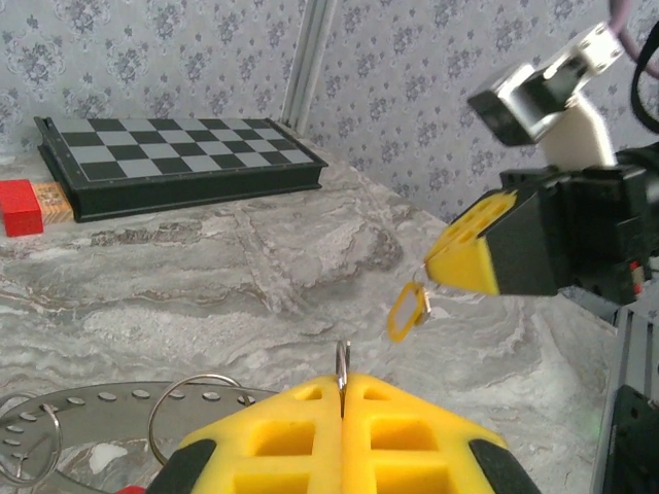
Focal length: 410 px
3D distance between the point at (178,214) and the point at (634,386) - 59.7 cm
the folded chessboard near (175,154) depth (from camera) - 53.3 cm
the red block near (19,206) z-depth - 38.9 cm
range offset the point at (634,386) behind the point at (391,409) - 41.4 cm
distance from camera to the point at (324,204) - 62.5 cm
